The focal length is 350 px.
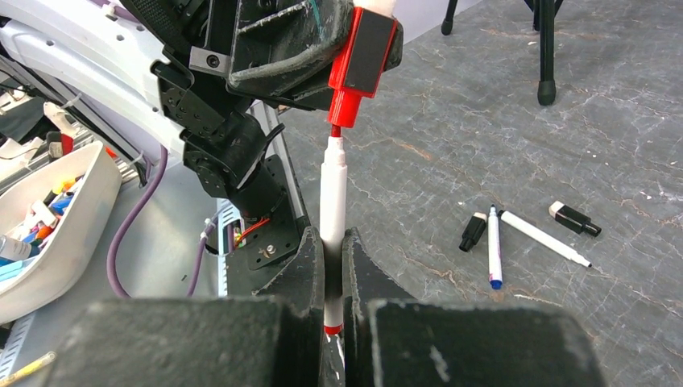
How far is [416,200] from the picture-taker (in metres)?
0.39

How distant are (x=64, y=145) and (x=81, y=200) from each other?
0.43 m

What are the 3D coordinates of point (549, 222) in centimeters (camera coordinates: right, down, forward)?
(18.7, 2.5, 30.8)

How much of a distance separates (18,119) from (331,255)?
1.27 m

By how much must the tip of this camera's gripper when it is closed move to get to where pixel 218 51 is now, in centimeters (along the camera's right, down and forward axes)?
(-5.7, -8.7, 1.9)

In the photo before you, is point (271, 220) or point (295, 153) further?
point (295, 153)

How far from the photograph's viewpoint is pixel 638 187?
0.971 ft

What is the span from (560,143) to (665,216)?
112mm

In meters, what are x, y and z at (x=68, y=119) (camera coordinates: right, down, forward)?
(-0.770, -0.213, 0.980)

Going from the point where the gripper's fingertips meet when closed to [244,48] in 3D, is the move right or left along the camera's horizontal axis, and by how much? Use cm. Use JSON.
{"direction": "left", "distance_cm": 4.2}

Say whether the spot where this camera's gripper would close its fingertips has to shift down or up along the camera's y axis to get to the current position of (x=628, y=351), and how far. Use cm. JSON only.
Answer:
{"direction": "down", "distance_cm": 8.8}

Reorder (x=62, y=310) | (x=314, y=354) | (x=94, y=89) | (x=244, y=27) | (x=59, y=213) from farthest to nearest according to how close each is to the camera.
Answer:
(x=59, y=213)
(x=62, y=310)
(x=94, y=89)
(x=244, y=27)
(x=314, y=354)

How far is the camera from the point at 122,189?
27.26 inches

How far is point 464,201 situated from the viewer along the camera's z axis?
0.36 m

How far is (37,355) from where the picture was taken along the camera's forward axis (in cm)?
47.2

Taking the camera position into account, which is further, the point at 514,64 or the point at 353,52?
the point at 514,64

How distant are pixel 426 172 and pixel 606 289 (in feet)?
0.66

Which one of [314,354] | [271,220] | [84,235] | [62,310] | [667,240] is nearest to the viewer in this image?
[314,354]

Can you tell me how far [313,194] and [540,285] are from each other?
27.8cm

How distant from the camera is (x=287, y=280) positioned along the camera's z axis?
89 mm

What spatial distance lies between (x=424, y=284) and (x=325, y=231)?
223 mm

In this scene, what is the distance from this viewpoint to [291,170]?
515 mm

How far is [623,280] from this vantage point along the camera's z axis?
0.26 meters

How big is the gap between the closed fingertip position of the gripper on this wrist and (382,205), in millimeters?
255

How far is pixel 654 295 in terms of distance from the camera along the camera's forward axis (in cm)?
24.5

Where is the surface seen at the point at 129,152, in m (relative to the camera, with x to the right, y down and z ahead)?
(-0.415, -0.083, 0.683)

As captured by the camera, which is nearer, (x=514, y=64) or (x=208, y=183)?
(x=208, y=183)
